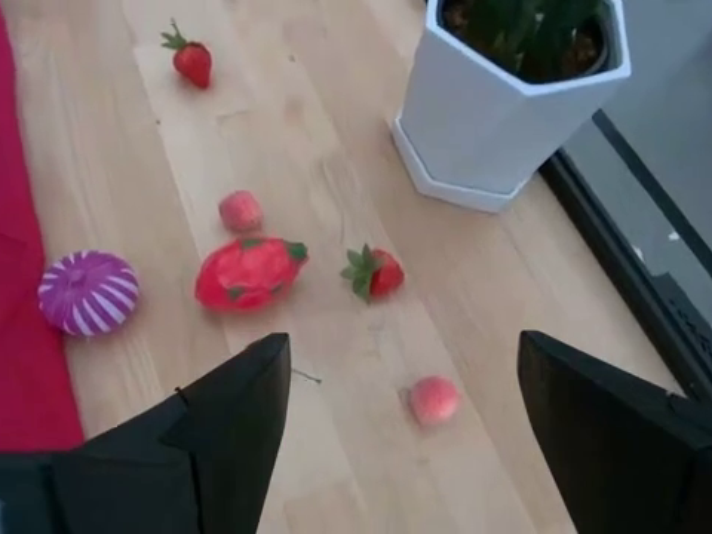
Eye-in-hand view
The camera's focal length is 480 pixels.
**If a robot wrongly reported which side of the purple-white striped ball at [89, 288] the pink ball at [435, 398] is on, what did it report, right or left?**
left

**Suppose the red fruit at [251, 269] is slid to the left in the camera's view while the gripper stays still. Relative to the gripper, is the red fruit at [251, 269] moving toward it or away from it?**
away from it

**Which side of the frame, right or left, is free of the purple-white striped ball at [89, 288]?**
right

**If a laser dot intended for the red fruit at [251, 269] fell on the pink ball at [435, 398], would the dot be off to the left or right of where it should be?**
right

